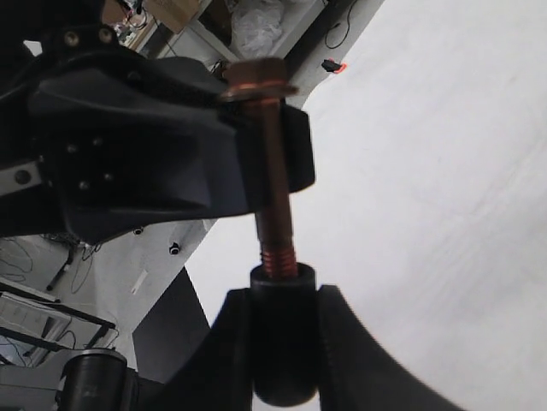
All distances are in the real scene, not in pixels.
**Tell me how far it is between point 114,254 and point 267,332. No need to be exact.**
354 centimetres

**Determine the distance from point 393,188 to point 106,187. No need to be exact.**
41 centimetres

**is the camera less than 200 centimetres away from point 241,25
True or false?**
false

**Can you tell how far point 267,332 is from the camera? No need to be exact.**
10 centimetres

